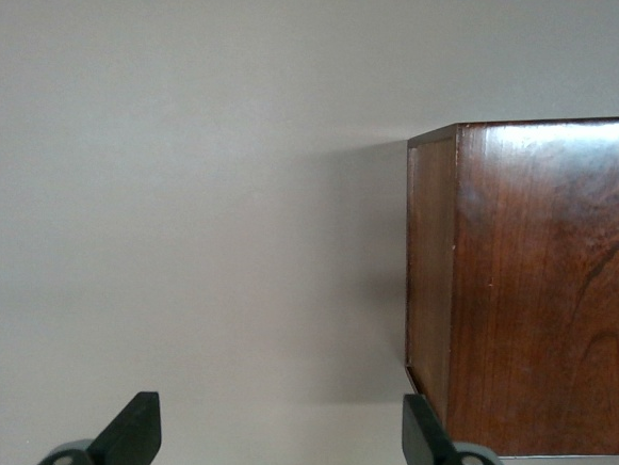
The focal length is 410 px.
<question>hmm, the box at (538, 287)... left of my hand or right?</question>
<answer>right</answer>
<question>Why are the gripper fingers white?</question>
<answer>They aren't white; the gripper fingers are black.</answer>
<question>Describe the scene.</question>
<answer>A glossy, reddish-brown wooden box-like object stands at the right, partly out of frame, against a plain pale wall or surface. It casts a soft shadow to its left. Two black gripper fingers show at the bottom edge.</answer>
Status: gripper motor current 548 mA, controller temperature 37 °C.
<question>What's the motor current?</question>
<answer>The gripper motor current is 548 mA.</answer>
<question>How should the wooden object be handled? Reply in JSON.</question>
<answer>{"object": "glossy wooden box-like object", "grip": "gentle but firm, with padded contact", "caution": "avoid scratching the polished finish or knocking the corners"}</answer>
